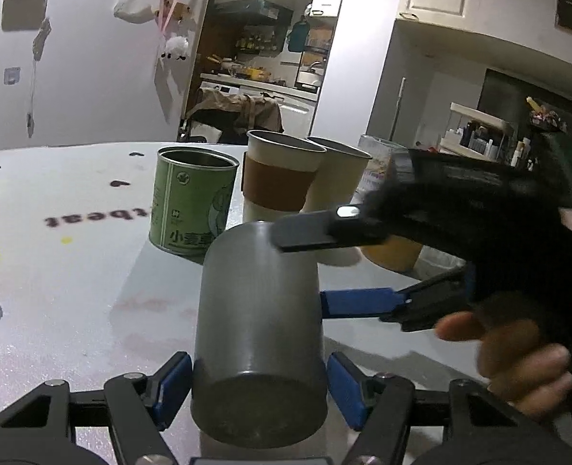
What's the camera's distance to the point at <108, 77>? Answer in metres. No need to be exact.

1.02 m.

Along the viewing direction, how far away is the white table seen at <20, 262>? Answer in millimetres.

223 mm.

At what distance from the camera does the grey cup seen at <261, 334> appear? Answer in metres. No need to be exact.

0.12 m.

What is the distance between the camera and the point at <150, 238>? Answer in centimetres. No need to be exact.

31 cm.

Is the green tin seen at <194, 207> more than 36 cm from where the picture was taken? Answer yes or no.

No.

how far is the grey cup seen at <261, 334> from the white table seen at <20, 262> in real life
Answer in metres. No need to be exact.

0.22 m.

